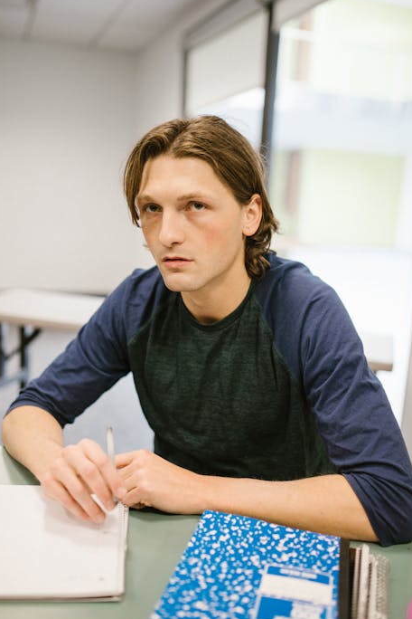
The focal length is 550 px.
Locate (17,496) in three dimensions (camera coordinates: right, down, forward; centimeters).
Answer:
(-29, 29, 85)

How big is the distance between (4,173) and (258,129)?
3.10 meters

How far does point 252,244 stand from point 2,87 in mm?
5001

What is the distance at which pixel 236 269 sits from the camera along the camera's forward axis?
116 centimetres

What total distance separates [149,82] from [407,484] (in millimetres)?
5198

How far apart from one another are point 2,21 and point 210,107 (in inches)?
78.3

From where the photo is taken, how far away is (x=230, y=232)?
113 centimetres

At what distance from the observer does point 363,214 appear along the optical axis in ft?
13.7

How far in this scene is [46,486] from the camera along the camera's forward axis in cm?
81

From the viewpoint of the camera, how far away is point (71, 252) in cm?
579

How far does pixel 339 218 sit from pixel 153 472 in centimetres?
400

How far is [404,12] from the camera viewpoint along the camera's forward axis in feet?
9.25

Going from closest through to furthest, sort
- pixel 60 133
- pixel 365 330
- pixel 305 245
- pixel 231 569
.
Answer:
1. pixel 231 569
2. pixel 365 330
3. pixel 305 245
4. pixel 60 133

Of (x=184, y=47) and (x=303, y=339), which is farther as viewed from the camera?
(x=184, y=47)

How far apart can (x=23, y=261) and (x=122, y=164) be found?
460 centimetres

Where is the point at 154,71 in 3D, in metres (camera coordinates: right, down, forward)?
(-0.48, -2.22, 5.18)

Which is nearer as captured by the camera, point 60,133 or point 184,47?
point 184,47

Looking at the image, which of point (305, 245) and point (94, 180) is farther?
point (94, 180)

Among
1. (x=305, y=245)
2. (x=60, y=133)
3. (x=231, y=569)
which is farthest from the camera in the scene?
(x=60, y=133)

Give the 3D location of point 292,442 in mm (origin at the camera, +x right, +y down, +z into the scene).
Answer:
(178, 274, 1127)

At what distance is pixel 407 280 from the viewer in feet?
8.49

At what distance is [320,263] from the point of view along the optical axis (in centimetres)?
420

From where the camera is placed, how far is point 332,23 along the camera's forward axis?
10.9 feet
